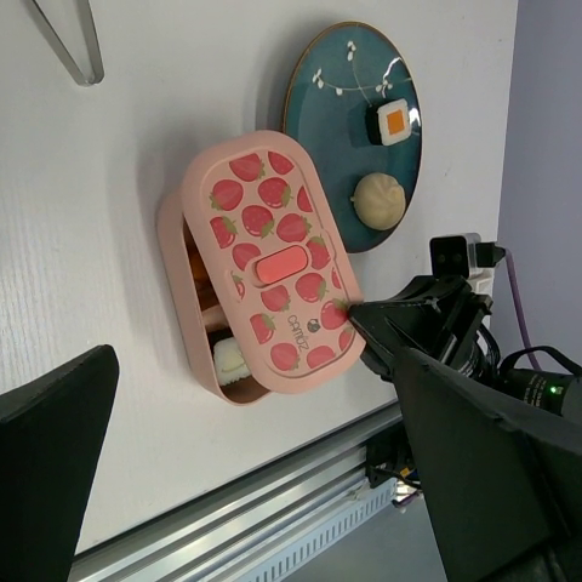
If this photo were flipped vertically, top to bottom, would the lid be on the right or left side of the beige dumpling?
left
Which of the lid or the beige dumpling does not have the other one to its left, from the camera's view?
the lid
